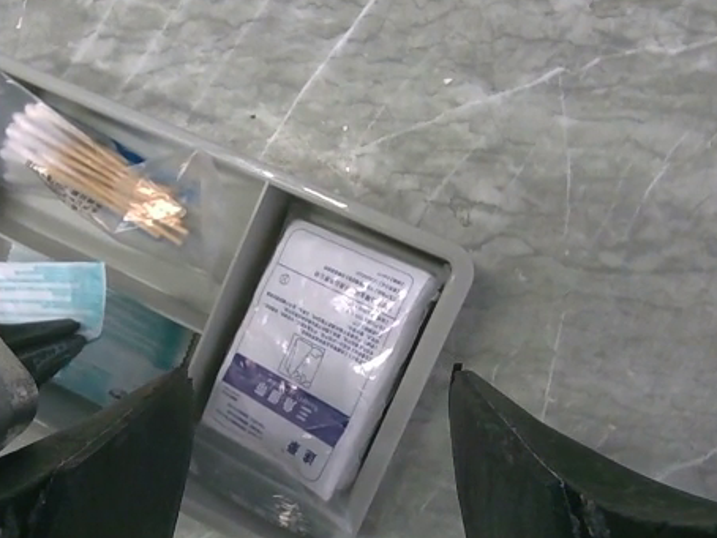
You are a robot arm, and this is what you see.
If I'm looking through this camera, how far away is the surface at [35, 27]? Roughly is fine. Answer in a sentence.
Its depth is about 30 cm.

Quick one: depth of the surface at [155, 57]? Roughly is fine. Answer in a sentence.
Its depth is about 29 cm.

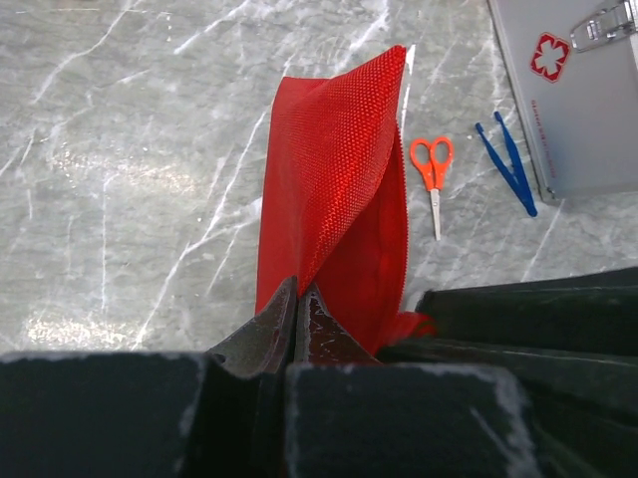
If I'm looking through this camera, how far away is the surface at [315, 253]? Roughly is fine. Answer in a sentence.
Its depth is about 12 cm.

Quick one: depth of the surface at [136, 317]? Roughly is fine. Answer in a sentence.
Its depth is about 29 cm.

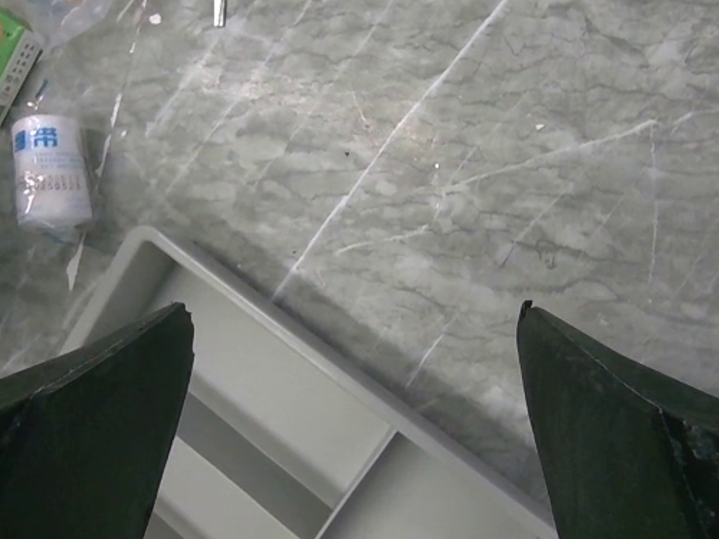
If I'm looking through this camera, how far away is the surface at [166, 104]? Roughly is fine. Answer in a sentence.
Its depth is about 29 cm.

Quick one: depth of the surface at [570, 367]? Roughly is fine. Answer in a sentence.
Its depth is about 11 cm.

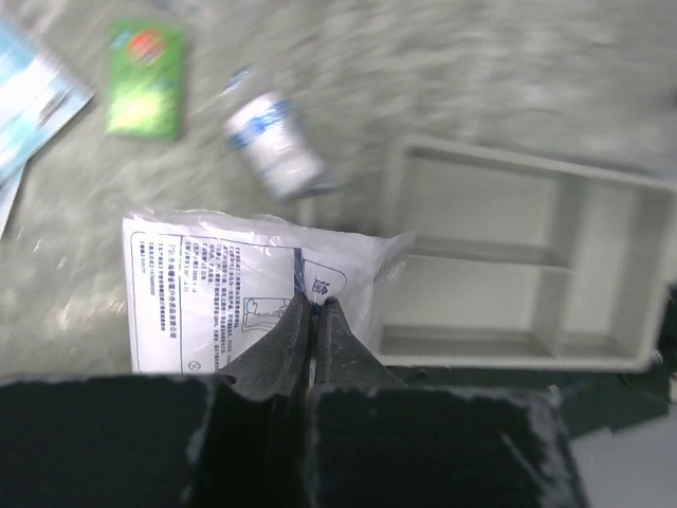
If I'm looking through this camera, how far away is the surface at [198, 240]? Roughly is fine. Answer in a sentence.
Its depth is about 14 cm.

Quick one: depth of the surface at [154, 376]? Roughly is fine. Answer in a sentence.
Its depth is about 3 cm.

